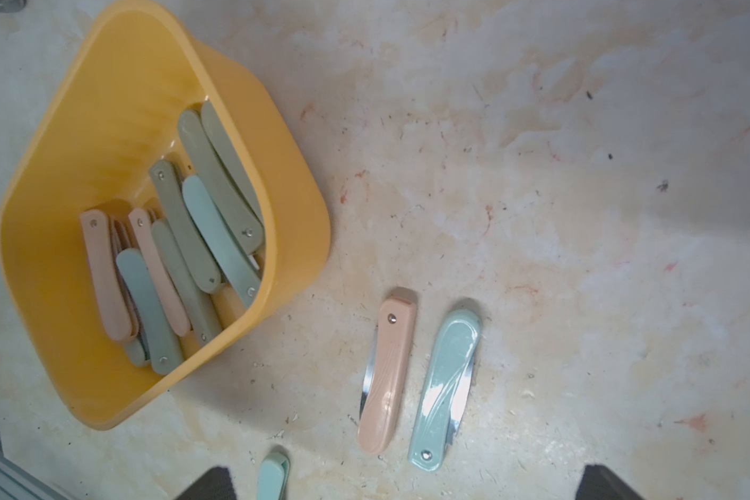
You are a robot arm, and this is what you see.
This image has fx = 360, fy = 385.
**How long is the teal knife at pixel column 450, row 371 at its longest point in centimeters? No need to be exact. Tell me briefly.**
Somewhere around 10 cm.

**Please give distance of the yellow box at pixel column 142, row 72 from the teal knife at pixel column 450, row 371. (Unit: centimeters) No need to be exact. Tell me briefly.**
Just about 24 cm.

